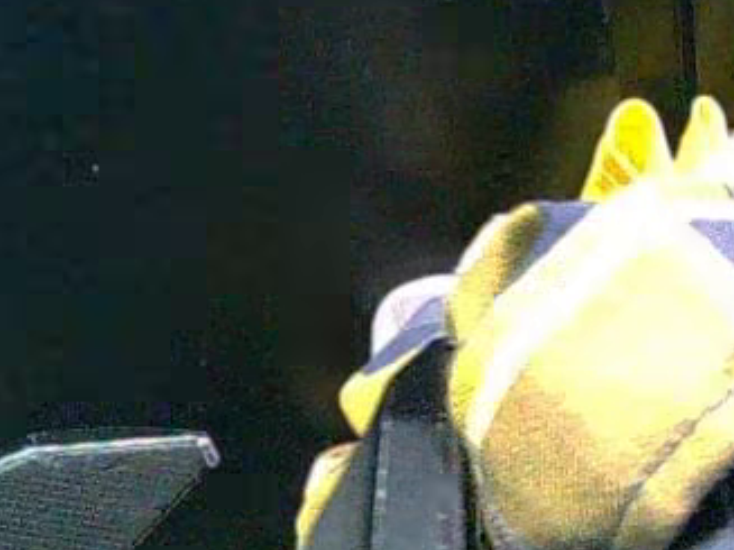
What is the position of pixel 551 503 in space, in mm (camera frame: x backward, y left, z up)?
(-71, -15, -18)

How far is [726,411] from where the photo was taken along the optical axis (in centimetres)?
6.6

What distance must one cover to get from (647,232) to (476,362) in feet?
0.059

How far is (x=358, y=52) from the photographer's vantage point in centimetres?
31.8

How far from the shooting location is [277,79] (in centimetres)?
31.7

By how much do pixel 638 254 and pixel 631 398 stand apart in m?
0.011

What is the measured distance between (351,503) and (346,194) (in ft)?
0.872

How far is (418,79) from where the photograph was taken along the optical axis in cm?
32.6

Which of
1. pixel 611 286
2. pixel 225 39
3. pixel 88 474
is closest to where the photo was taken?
pixel 611 286

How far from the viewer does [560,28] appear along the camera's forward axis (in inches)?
12.89

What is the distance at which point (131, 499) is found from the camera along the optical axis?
0.501 feet

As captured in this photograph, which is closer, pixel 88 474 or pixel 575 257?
pixel 575 257

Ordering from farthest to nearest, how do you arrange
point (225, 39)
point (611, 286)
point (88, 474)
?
point (225, 39) > point (88, 474) > point (611, 286)

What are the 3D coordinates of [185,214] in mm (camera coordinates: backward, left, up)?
(-330, 65, 22)

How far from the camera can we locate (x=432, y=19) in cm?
31.8

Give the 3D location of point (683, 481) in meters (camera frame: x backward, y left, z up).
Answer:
(-0.067, -0.024, -0.015)

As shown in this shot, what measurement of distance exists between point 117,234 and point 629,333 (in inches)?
11.16

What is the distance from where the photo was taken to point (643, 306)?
68 millimetres

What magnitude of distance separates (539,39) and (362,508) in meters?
0.281

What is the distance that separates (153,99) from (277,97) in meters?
0.042

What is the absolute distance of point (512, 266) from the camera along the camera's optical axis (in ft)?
0.266

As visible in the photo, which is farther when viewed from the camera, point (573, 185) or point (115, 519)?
point (573, 185)

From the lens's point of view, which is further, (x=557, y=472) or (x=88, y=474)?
(x=88, y=474)
